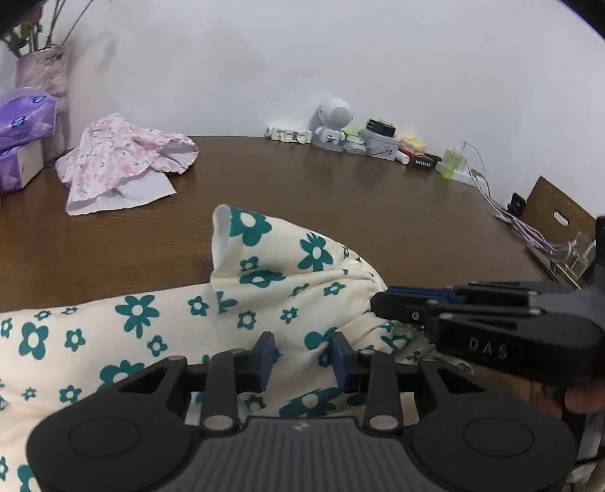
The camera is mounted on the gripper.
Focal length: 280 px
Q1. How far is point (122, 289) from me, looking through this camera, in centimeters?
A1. 18.8 centimeters

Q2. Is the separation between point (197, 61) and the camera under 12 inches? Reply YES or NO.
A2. NO

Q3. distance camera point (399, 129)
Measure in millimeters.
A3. 753 millimeters

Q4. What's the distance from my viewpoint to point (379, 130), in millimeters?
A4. 677 millimeters

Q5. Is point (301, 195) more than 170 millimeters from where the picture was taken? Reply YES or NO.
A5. YES

